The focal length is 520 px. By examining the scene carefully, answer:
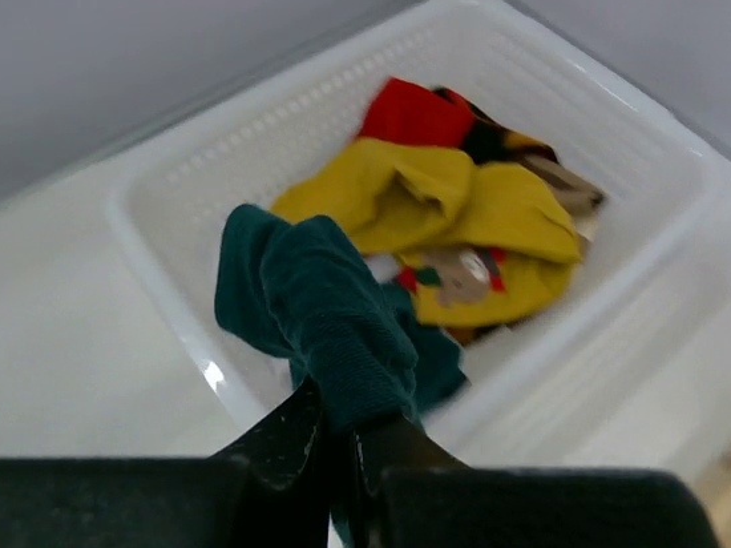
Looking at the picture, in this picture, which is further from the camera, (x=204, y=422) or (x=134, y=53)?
(x=134, y=53)

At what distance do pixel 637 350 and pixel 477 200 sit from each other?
0.171 m

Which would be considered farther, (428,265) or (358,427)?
(428,265)

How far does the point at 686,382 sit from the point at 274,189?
13.54 inches

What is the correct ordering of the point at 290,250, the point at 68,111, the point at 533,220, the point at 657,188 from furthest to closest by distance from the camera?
1. the point at 68,111
2. the point at 657,188
3. the point at 533,220
4. the point at 290,250

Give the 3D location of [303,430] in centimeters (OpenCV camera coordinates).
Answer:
(-1.1, 2.7, 9.0)

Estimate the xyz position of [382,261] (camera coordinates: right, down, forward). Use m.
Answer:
(0.012, -0.009, 0.391)

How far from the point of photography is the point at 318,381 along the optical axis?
108 mm

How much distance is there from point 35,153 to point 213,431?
346 millimetres

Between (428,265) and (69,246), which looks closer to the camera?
(428,265)

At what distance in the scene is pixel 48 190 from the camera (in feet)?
1.510

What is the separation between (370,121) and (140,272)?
0.703 ft

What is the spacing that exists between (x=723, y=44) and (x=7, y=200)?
667mm

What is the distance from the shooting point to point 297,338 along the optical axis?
0.387ft

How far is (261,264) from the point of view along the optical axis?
13.7 centimetres

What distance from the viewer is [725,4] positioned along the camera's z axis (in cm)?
45.5

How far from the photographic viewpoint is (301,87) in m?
0.386

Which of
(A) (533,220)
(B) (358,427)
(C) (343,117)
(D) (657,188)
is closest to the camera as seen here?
(B) (358,427)

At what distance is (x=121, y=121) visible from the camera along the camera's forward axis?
53.2 centimetres

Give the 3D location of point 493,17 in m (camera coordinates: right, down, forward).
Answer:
(0.103, -0.206, 0.426)

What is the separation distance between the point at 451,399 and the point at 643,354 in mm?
187

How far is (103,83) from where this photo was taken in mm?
501

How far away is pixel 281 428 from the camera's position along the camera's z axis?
0.294ft
